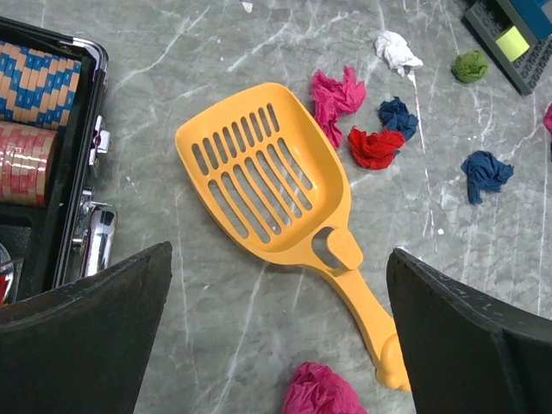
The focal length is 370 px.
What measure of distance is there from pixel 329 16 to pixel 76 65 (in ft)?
0.790

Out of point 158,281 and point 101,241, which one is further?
point 101,241

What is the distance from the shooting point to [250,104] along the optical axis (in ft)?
0.856

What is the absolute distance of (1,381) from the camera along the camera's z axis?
0.065 meters

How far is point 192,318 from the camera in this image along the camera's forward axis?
231 millimetres

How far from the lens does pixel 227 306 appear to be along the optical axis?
0.241m

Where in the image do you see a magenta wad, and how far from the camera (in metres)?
(322, 392), 0.221 metres

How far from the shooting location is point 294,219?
0.906 ft

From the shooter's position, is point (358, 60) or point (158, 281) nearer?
point (158, 281)

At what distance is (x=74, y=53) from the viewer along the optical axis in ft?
0.691

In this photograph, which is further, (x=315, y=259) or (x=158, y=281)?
(x=315, y=259)

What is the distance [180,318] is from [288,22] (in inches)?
10.21

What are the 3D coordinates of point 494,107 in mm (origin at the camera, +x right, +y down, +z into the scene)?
(255, -116, 419)

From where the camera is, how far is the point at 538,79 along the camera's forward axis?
1.474 ft

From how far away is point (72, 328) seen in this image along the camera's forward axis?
8.5 centimetres

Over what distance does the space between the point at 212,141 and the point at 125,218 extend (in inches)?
2.86

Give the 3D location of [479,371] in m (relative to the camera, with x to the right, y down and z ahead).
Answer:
(0.040, 0.032, 0.070)

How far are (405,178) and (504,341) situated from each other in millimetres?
285
